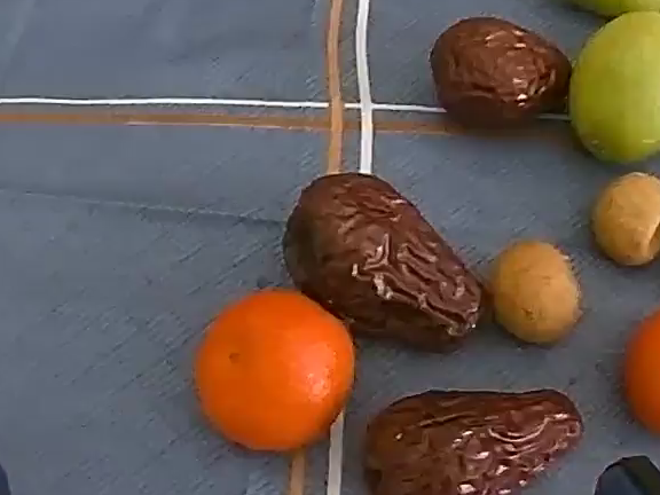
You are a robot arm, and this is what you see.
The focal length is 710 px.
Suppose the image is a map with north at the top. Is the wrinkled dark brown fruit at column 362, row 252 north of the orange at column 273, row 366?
Yes
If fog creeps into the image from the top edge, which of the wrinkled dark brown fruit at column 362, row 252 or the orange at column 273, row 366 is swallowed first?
The wrinkled dark brown fruit
